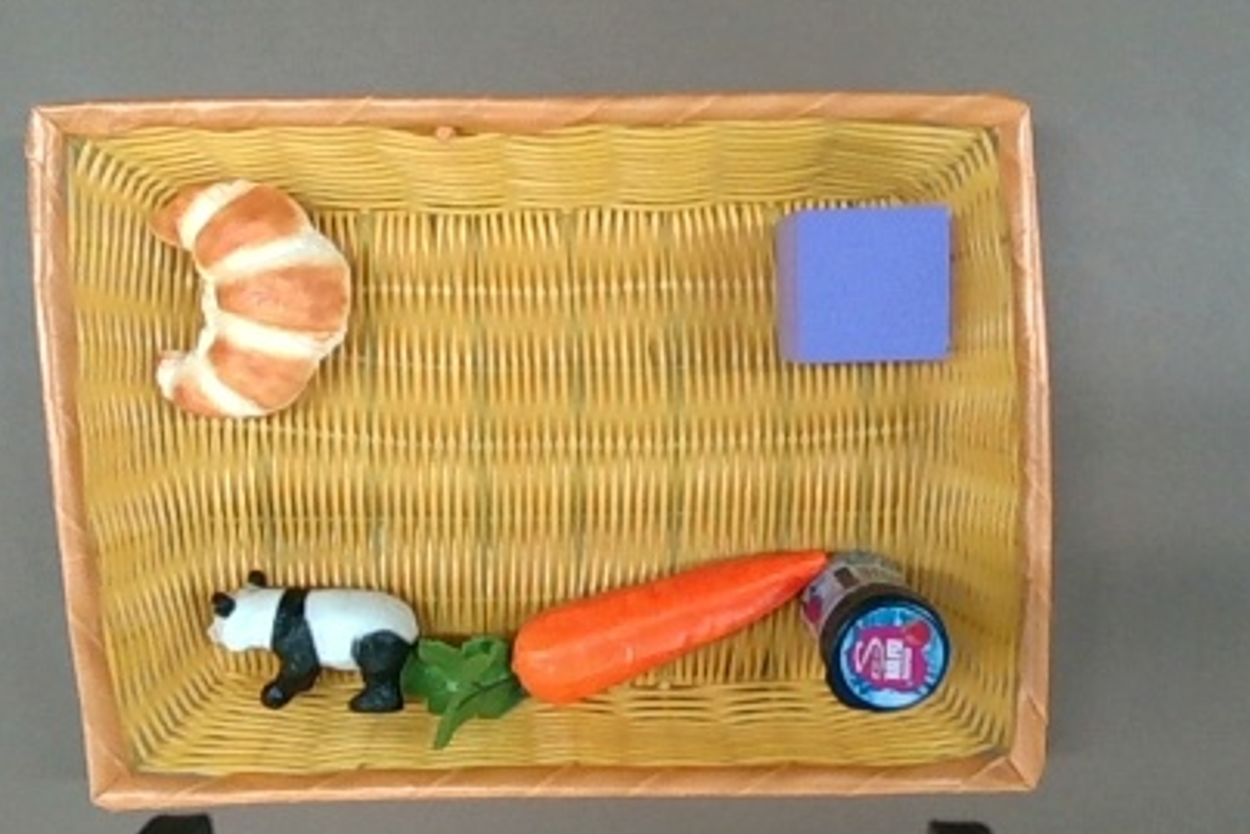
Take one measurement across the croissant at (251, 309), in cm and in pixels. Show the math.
True span ≈ 9.6 cm
Edge pixels: (249, 184), (254, 416)
Span in the image = √((254 − 249)² + (416 − 184)²) = 232 px
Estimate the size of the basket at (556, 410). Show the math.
True span ≈ 39.7 cm
Edge pixels: (51, 457), (1046, 435)
Span in the image = √((1046 − 51)² + (457 − 435)²) = 995 px
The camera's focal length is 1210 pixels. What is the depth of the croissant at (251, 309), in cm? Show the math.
Distance from the camera = focal length × true span ÷ span in the image = 1210 × 9.6 ÷ 232 = 50.1 cm
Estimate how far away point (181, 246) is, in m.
0.51
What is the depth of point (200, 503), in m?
0.53
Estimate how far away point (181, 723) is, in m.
0.52
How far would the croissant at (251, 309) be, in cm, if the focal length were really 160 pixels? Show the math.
Distance from the camera = focal length × true span ÷ span in the image = 160 × 9.6 ÷ 232 = 6.6 cm
